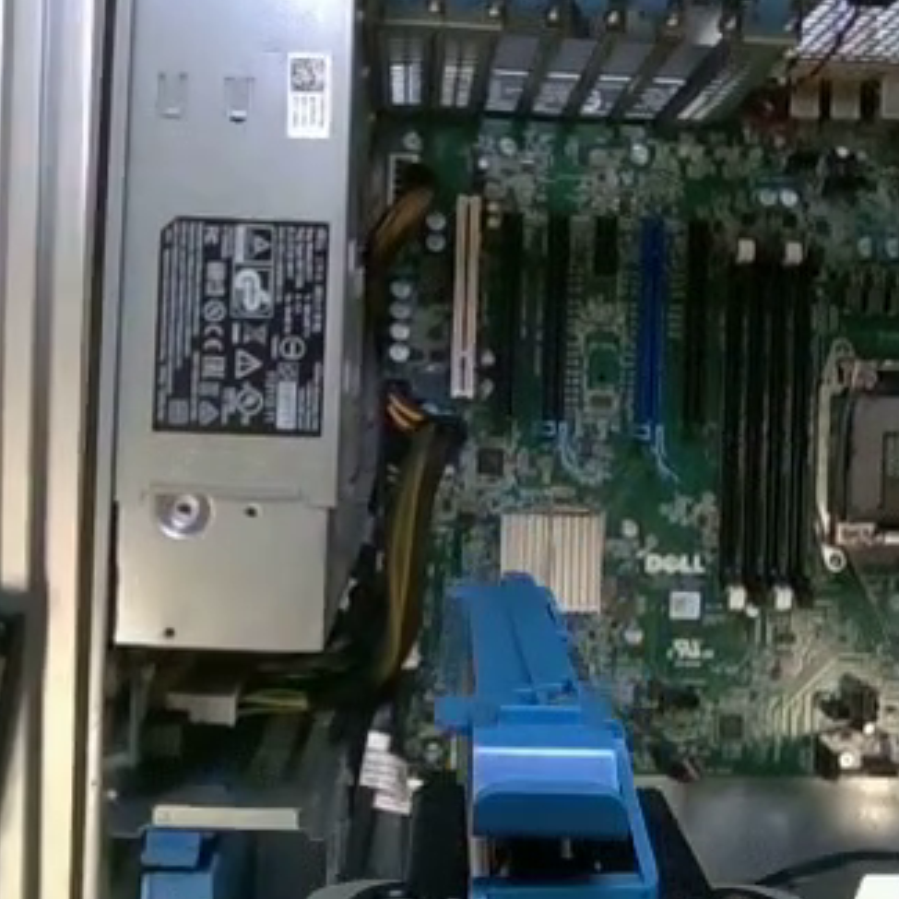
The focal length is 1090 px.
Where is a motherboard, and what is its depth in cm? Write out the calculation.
Location: (762, 366)
Opposite edges: (742, 123), (751, 773)
Span in pixels = sqrt((751 - 742)^2 + (773 - 123)^2) = 650 px
True span: about 28.9 cm
Depth = focal length * true span / span in pixels = 1090 * 28.9 / 650 = 48.5 cm
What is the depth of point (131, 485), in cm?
32.4
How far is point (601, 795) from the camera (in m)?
0.109
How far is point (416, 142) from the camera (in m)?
0.476
